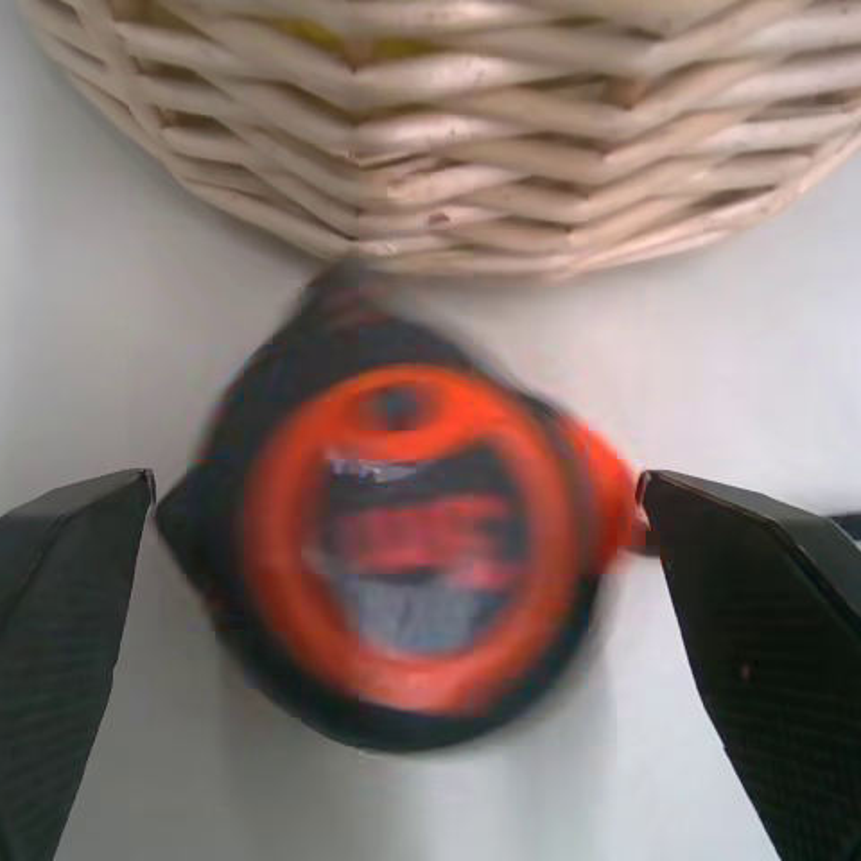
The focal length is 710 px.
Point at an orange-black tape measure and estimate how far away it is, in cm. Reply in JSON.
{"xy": [404, 540], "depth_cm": 7.7}
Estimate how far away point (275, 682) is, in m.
0.079
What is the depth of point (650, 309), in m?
0.133
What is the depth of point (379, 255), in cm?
11.4
